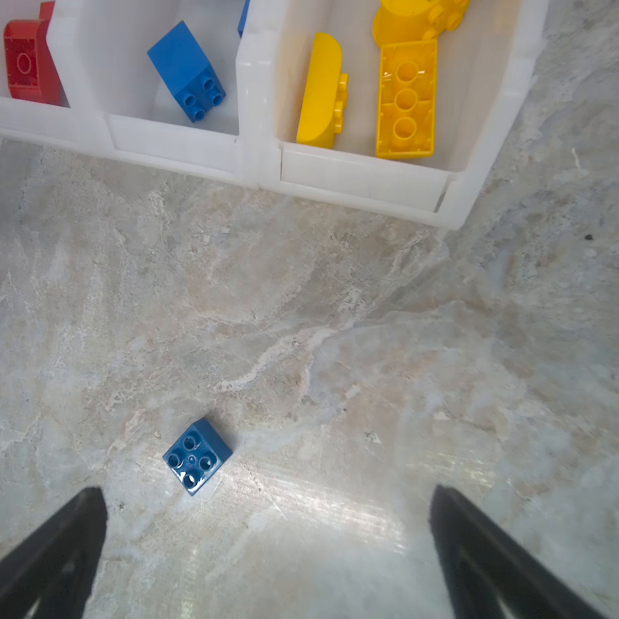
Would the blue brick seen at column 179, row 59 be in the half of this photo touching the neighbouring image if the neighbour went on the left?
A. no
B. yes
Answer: B
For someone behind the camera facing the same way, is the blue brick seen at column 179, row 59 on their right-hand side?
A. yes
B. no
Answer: B
